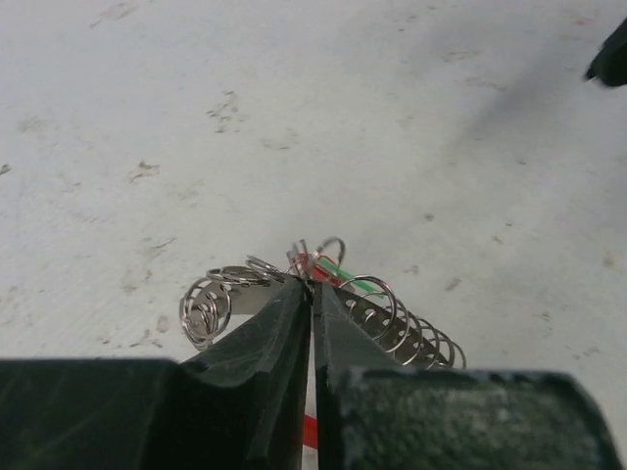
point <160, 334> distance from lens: 23.7 centimeters
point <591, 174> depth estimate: 27.2 centimeters
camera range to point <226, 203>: 27.1 centimeters
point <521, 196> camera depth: 26.7 centimeters
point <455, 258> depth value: 25.1 centimeters
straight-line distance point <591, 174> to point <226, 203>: 23.8 centimeters
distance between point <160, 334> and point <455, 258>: 17.5 centimeters
